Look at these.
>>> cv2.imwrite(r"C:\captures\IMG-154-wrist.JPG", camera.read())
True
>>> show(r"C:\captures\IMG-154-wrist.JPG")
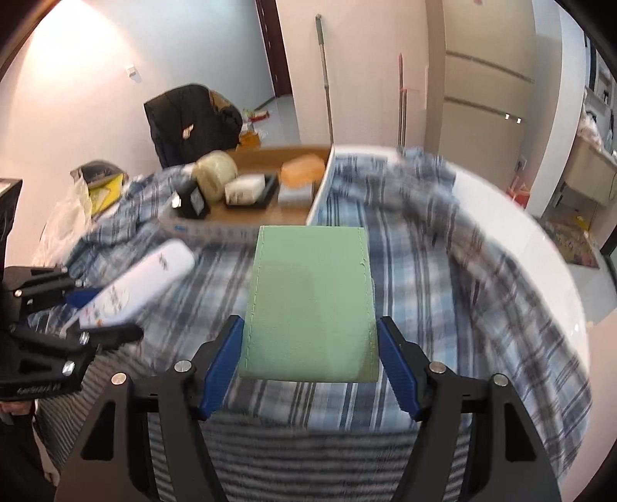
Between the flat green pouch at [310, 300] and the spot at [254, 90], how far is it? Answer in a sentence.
The flat green pouch at [310, 300] lies at a distance from the spot at [254, 90] of about 4.02m.

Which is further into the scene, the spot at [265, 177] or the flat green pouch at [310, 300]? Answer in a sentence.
In terms of distance to the camera, between the spot at [265, 177] and the flat green pouch at [310, 300] the larger belongs to the spot at [265, 177].

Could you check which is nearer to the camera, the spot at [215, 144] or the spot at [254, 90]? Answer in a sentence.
Between the spot at [215, 144] and the spot at [254, 90], the one that comes first in depth is the spot at [215, 144].

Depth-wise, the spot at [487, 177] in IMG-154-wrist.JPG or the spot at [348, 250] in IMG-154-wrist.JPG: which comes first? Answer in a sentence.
Of the spot at [487, 177] in IMG-154-wrist.JPG and the spot at [348, 250] in IMG-154-wrist.JPG, the shallower in depth is the spot at [348, 250] in IMG-154-wrist.JPG.

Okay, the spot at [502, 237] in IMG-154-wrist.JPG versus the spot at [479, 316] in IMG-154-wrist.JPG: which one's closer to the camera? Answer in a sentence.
Of the spot at [502, 237] in IMG-154-wrist.JPG and the spot at [479, 316] in IMG-154-wrist.JPG, the shallower in depth is the spot at [479, 316] in IMG-154-wrist.JPG.

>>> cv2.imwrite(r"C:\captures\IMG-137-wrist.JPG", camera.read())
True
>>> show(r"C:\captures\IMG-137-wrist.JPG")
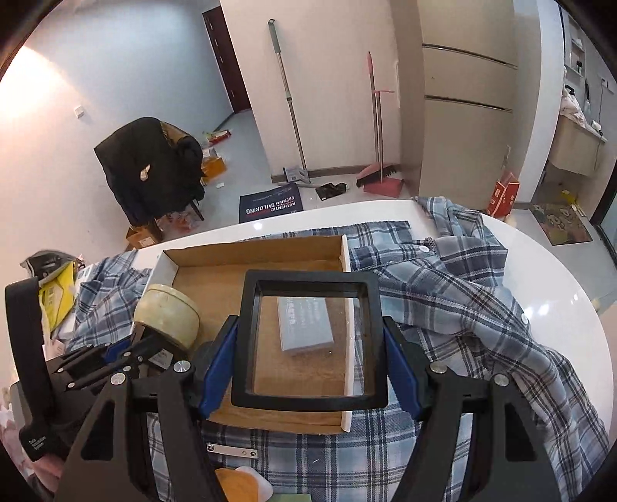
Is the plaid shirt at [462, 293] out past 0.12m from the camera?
yes

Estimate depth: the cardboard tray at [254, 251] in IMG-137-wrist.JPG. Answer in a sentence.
Looking through the camera, the cardboard tray at [254, 251] in IMG-137-wrist.JPG is about 0.27m away.

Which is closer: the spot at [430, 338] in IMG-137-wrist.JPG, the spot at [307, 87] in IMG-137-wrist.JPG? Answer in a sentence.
Checking the spot at [430, 338] in IMG-137-wrist.JPG against the spot at [307, 87] in IMG-137-wrist.JPG, the one with less depth is the spot at [430, 338] in IMG-137-wrist.JPG.

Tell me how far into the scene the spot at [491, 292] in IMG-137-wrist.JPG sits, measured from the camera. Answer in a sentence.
The depth at the spot at [491, 292] in IMG-137-wrist.JPG is 0.18m.

